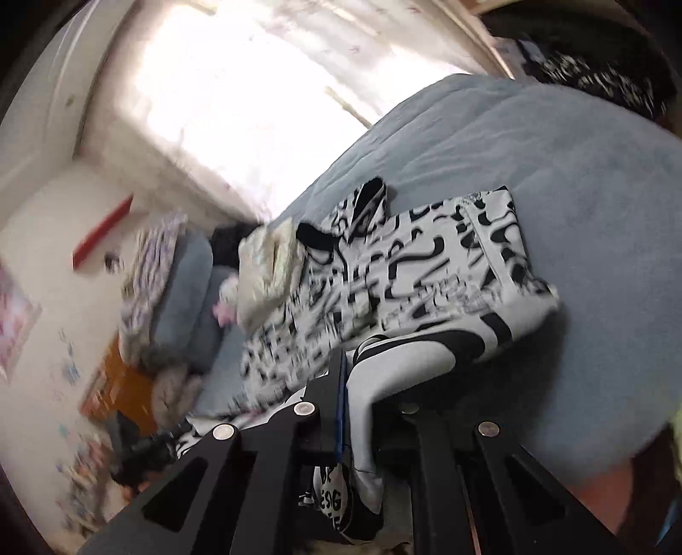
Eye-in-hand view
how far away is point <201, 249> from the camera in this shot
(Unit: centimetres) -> Approximately 138.0 centimetres.
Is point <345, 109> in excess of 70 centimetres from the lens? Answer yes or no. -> Yes
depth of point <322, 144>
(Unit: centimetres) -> Depth: 162.7 centimetres.
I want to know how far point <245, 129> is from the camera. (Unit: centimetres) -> It's 154.4 centimetres away.
